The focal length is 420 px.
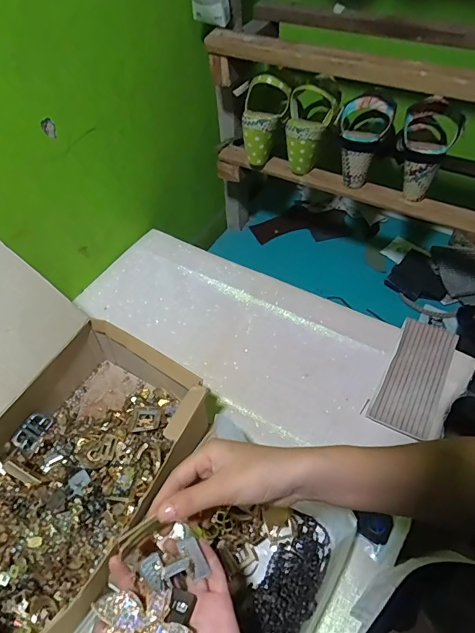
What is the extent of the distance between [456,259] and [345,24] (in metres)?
0.490

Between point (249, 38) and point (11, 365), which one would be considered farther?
point (249, 38)

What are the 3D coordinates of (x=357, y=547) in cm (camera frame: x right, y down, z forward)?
(14.0, 26.8, 48.5)

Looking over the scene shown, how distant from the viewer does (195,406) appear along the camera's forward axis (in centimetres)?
48.8

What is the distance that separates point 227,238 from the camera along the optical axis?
96.8 cm

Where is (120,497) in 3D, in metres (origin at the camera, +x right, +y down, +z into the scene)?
(-0.137, 0.212, 0.488)

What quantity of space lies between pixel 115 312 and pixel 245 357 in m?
0.235

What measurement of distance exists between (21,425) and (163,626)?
327mm

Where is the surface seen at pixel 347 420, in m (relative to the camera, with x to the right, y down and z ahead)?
(0.153, 0.144, 0.580)

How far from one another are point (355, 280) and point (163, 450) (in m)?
0.565

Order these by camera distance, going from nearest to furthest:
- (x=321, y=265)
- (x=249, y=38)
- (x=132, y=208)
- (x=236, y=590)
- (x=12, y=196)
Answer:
(x=236, y=590)
(x=12, y=196)
(x=249, y=38)
(x=132, y=208)
(x=321, y=265)

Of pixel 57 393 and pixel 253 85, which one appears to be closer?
pixel 57 393

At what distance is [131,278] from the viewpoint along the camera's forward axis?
75.1cm

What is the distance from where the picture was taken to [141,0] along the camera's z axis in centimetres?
63.4

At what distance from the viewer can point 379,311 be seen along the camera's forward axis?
84.1 centimetres

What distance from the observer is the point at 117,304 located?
712 mm

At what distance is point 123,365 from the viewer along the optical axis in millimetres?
637

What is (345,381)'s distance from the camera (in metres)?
0.609

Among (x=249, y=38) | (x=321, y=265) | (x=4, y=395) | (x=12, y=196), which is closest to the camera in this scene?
(x=4, y=395)

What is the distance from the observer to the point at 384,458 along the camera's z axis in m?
0.347

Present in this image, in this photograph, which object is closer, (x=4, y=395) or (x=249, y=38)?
(x=4, y=395)

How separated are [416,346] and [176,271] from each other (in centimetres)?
41.6

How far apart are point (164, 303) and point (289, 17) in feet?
1.763
